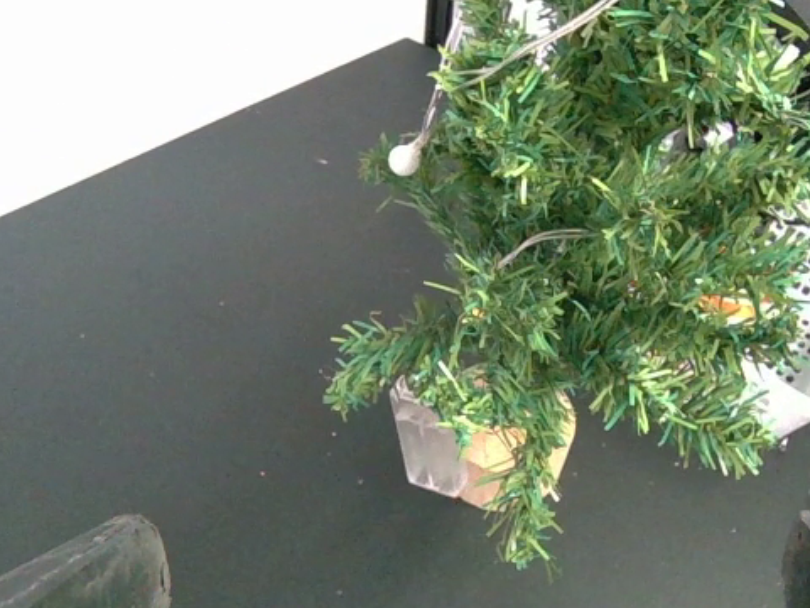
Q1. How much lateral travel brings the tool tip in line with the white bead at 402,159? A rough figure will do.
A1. Maybe 41 mm to the left.

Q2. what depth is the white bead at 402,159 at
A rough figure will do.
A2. Around 334 mm.

